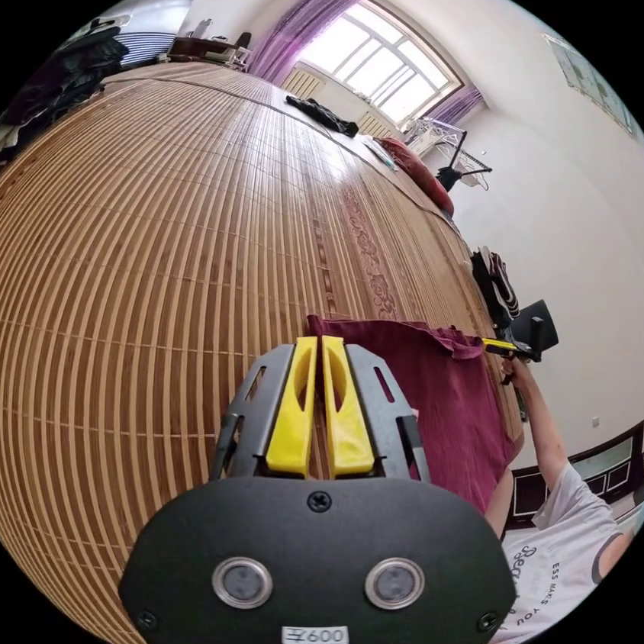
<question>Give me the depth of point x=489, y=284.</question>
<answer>That's 45.1 inches.</answer>
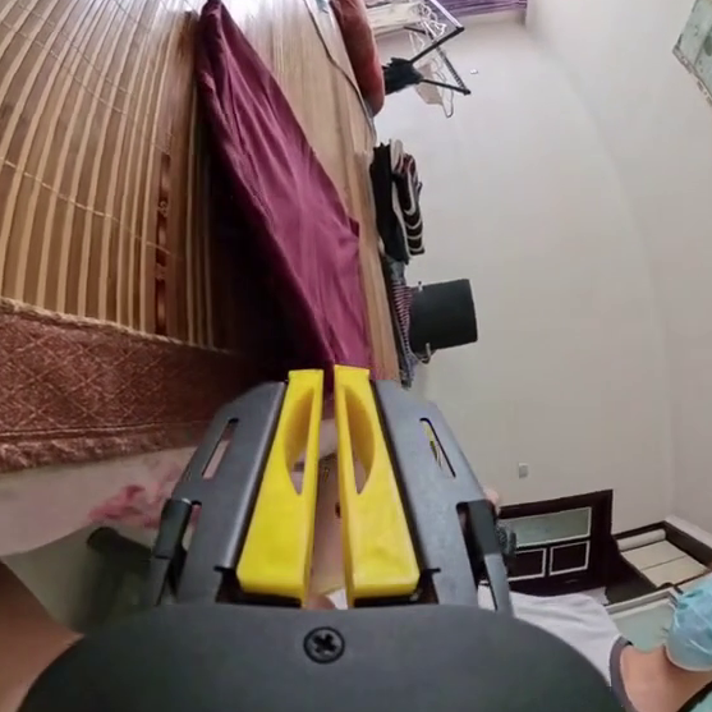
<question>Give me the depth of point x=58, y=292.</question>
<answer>That's 7.8 inches.</answer>
